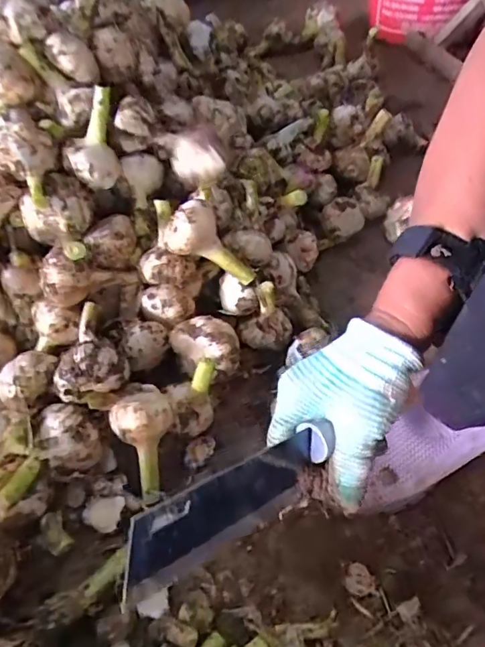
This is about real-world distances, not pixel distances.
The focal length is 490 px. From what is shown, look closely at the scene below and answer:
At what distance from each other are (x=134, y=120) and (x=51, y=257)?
149 millimetres

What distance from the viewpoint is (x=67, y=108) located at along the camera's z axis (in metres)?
0.442

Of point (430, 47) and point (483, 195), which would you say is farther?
point (430, 47)

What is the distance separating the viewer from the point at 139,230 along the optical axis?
0.449 meters

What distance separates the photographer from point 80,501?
1.302ft

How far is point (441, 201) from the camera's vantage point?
28.9 cm

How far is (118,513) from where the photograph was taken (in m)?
0.377

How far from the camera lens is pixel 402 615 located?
35.2cm

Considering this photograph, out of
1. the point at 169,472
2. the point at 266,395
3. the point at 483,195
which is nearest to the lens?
the point at 483,195

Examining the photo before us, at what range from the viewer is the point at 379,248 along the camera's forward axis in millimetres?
609

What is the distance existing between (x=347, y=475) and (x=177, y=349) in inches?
8.33

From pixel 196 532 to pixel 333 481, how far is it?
0.092m

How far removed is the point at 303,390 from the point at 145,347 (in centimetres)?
19.0

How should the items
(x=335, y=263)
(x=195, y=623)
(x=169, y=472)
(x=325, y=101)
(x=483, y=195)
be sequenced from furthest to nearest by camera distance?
(x=325, y=101) > (x=335, y=263) > (x=169, y=472) > (x=195, y=623) > (x=483, y=195)

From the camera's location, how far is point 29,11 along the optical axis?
417 mm

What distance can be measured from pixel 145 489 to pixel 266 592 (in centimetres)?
12.0

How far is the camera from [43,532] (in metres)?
0.377

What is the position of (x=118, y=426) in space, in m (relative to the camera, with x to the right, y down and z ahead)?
(-0.095, 0.079, 0.372)

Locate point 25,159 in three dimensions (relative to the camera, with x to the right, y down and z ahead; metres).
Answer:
(-0.181, -0.136, 0.403)

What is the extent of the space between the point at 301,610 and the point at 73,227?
0.344 metres

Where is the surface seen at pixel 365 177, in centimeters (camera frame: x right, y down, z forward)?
(16.1, -19.1, 63.5)

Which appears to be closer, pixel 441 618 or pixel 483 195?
pixel 483 195

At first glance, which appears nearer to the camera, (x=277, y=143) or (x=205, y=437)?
(x=205, y=437)
